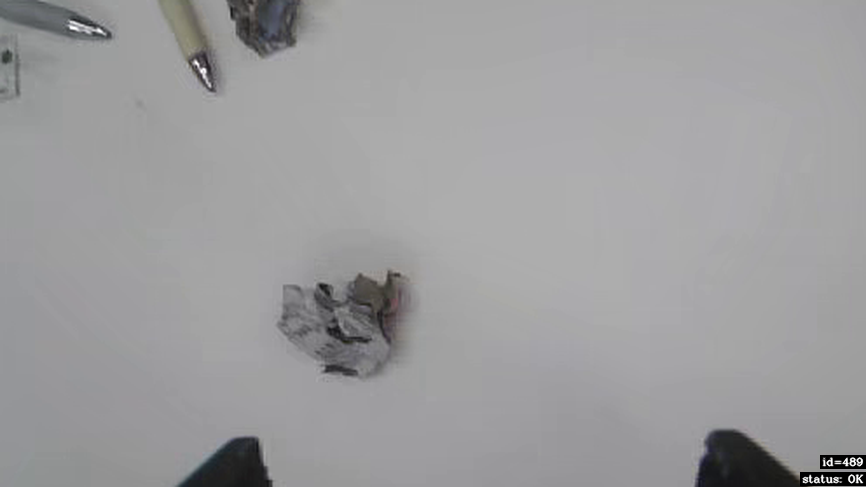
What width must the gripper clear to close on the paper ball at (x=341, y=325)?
It's about 4.8 cm across.

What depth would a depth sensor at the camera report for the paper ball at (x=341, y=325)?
Its depth is about 33.6 cm.

